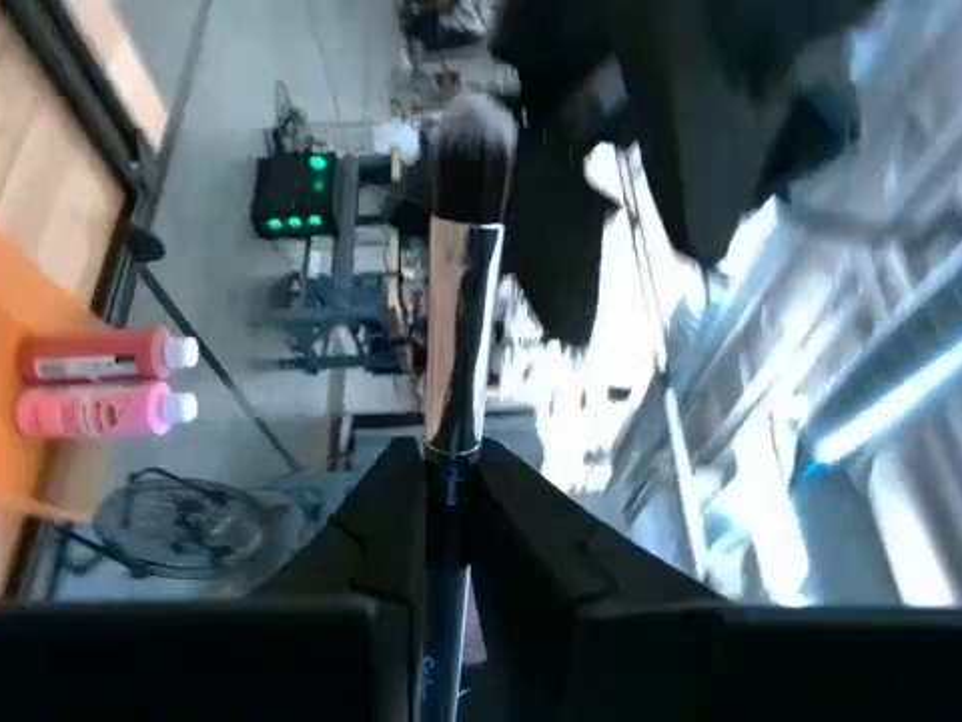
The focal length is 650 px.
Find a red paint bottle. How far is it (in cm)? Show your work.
Location: (131, 353)
Edges: (18, 357), (197, 352)
Span in pixels = √((197 - 18)² + (357 - 352)²) = 179 px
Physical span ≈ 16.8 cm
Distance = focal length × physical span / span in pixels = 650 × 16.8 / 179 = 61.0 cm
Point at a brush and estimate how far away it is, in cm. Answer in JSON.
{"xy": [473, 143], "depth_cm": 8.1}
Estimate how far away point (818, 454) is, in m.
2.92
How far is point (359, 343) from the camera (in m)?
3.98
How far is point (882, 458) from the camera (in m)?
2.68
